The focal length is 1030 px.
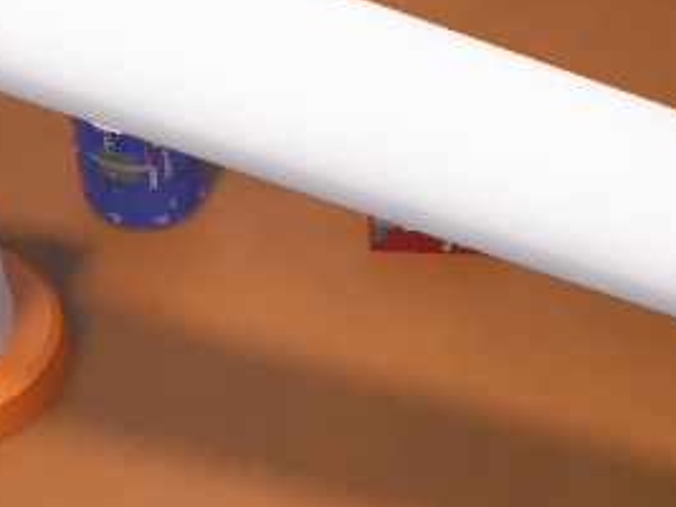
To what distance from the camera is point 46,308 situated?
19.91 inches

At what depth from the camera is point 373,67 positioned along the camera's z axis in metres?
0.259

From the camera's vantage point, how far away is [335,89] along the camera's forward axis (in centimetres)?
25.8

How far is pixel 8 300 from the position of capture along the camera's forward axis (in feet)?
1.602

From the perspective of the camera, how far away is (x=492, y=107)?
258 millimetres

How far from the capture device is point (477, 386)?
0.540m
